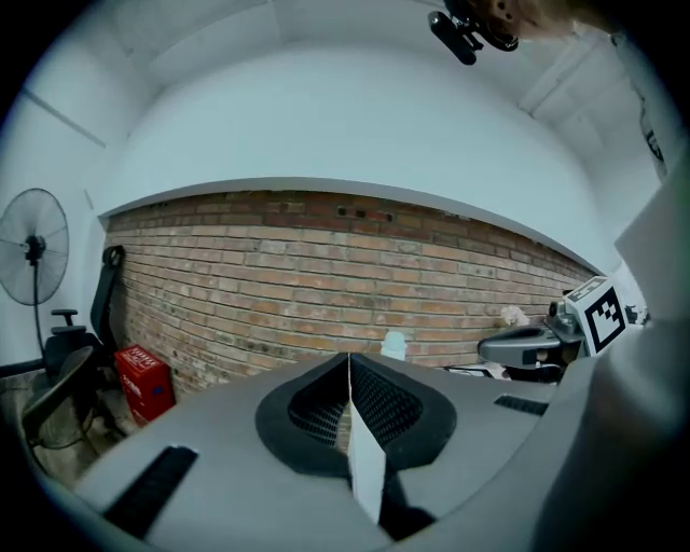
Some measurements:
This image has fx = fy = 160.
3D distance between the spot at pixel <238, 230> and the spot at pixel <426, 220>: 80.6 cm
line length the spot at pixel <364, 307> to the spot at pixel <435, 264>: 33.8 cm
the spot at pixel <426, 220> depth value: 63.1 cm
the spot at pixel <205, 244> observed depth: 61.5 cm
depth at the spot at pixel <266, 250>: 61.5 cm
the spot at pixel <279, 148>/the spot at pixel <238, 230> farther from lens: the spot at pixel <238, 230>
